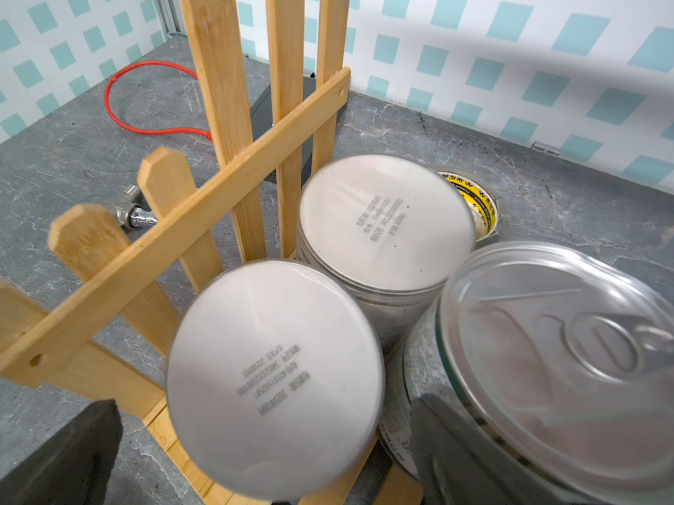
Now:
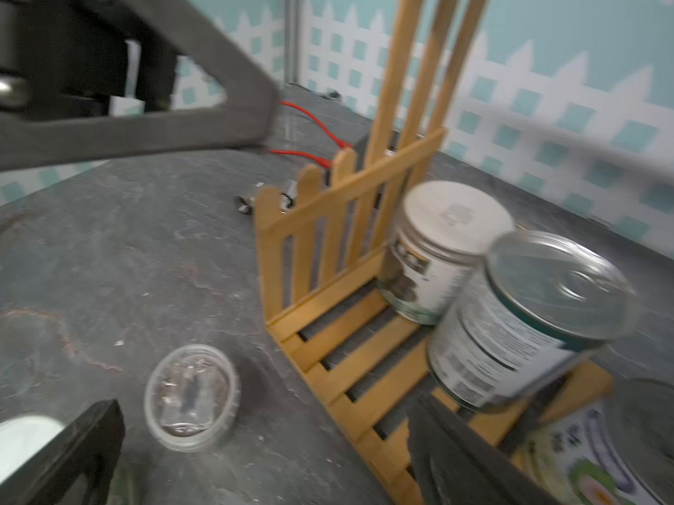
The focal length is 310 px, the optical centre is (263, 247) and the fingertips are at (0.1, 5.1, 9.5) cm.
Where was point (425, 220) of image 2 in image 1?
[335, 239]
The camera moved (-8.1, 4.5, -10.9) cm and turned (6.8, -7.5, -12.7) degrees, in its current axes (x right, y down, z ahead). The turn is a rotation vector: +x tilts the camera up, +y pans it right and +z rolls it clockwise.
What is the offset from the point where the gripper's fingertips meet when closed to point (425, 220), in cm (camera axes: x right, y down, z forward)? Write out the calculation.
In image 1: (335, 239)
Lens distortion: small
Without the rotation = (335, 239) rotated by (-6.8, 7.5, 12.7) degrees = (376, 298)
Parallax in y = 298 − 220 = 78 px
Pixels from centre = 298 − 247 = 51 px
Depth = (focal length × move down − pixels from centre × move ahead) / parallax = (310 × 4.5 − 51 × (-10.9)) / 78 = (1395 − (-555.9)) / 78 = 1950.9 / 78 = 25.0 cm
Right of the camera = (x − centre x) × depth / focal length = (425 − 263) × 25.0 / 310 = 13.1 cm
Down from the camera = (y − centre y) × depth / focal length = (220 − 247) × 25.0 / 310 = -2.2 cm
From the fingertips = (right, down, depth) − fingertips = (13.1, -2.2, 25.0) − (0.1, 5.1, 9.5) = (13.0, -7.3, 15.5) cm
Between the fingers? no
